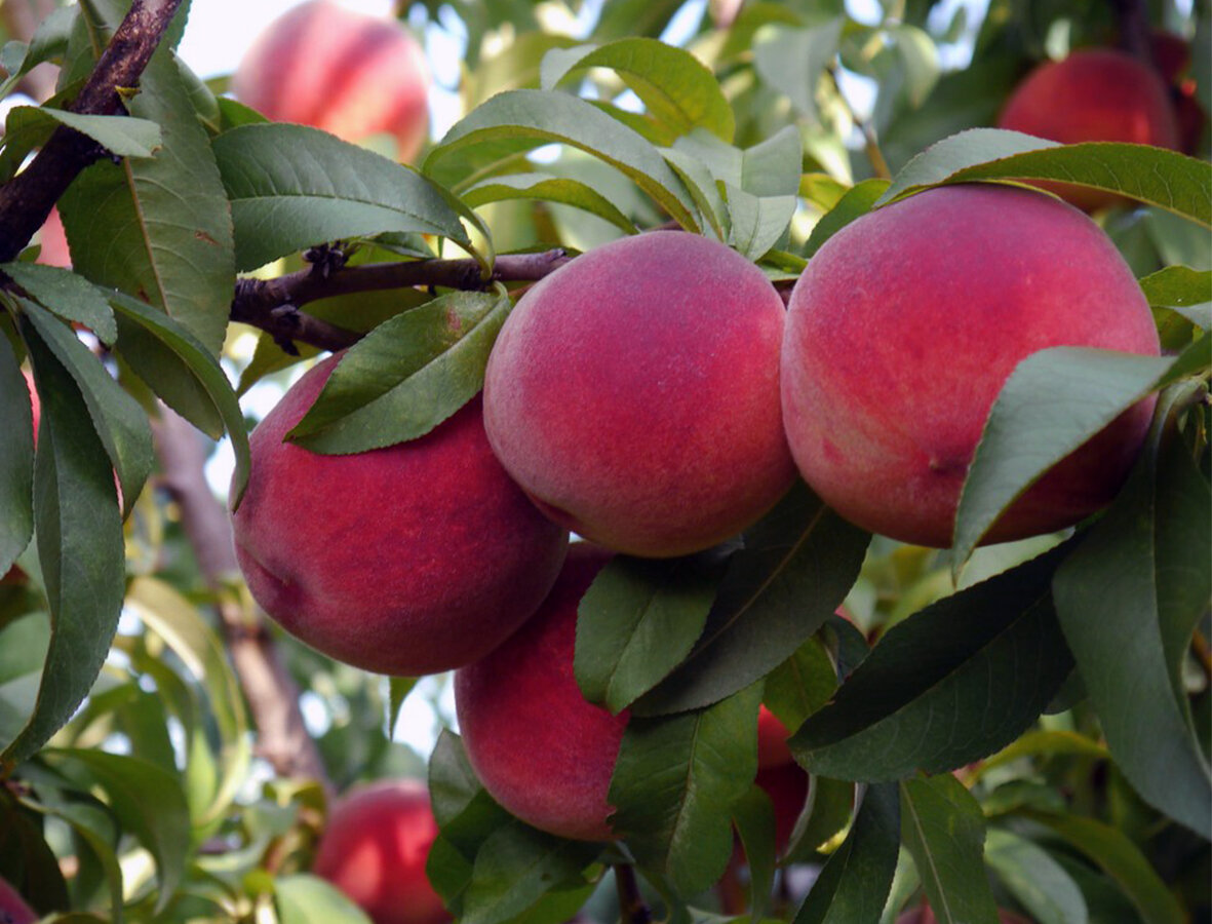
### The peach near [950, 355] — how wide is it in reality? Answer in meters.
I'd put it at 0.070 meters.

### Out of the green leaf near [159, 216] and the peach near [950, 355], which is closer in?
The nearer one is the peach.

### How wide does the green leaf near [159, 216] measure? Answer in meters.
Roughly 0.034 meters.

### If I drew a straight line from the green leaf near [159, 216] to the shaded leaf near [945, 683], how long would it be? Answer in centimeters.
Somewhere around 18.9 centimeters.

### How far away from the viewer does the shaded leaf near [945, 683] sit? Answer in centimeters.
41.4 centimeters.

